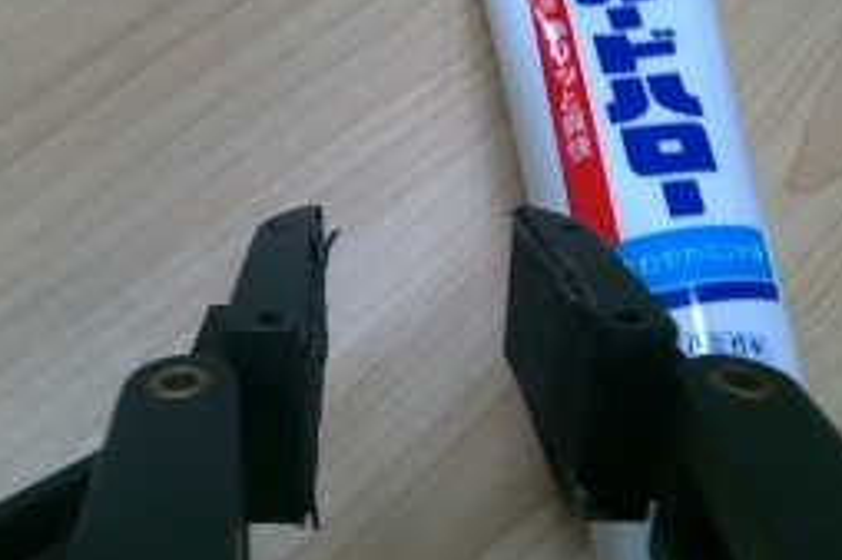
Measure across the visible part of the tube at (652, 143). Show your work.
Actual size ≈ 4.3 cm
Edges: (525, 172), (738, 124)
Size in the image = √((738 − 525)² + (172 − 124)²) = 218 px
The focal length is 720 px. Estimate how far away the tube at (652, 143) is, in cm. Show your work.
Depth = focal length × actual size ÷ size in the image = 720 × 4.3 ÷ 218 = 14.2 cm
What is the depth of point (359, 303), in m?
0.155
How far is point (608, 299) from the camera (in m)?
0.078
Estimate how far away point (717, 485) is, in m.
0.061
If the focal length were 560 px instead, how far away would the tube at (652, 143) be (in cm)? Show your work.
Depth = focal length × actual size ÷ size in the image = 560 × 4.3 ÷ 218 = 11.0 cm
